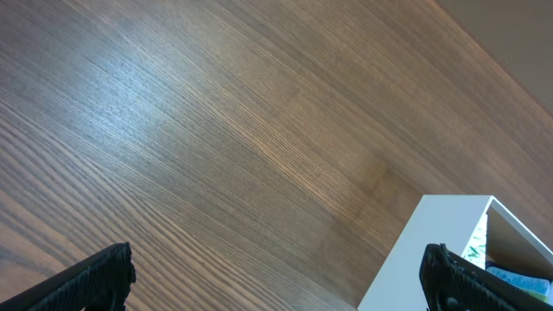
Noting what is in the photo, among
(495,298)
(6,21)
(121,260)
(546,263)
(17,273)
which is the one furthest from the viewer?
(546,263)

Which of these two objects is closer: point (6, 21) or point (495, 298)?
point (495, 298)

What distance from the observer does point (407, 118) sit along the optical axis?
0.433 m

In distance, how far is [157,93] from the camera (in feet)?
1.126

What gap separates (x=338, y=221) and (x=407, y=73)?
24.4cm

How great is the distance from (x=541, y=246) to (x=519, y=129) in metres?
0.235

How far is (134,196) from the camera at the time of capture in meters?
0.324

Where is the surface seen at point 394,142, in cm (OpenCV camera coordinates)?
(16.6, -1.9, 42.2)

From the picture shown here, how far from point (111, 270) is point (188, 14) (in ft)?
1.157

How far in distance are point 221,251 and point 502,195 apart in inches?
17.18

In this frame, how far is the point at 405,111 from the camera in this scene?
0.434 meters

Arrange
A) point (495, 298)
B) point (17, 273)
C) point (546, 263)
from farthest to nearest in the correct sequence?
point (546, 263) > point (17, 273) > point (495, 298)

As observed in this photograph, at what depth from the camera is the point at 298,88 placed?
0.392m

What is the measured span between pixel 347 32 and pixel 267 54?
0.419 ft

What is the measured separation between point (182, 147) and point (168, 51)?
0.116m

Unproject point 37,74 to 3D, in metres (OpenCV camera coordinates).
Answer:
(-0.251, -0.085, 0.313)

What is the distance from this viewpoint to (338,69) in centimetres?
41.2

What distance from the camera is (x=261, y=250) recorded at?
1.159ft

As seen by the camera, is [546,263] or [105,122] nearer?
[105,122]

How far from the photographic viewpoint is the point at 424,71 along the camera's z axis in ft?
1.488

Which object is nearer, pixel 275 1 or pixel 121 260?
pixel 121 260

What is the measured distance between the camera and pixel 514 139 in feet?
1.599

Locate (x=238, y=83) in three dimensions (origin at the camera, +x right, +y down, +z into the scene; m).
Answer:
(-0.047, -0.089, 0.371)
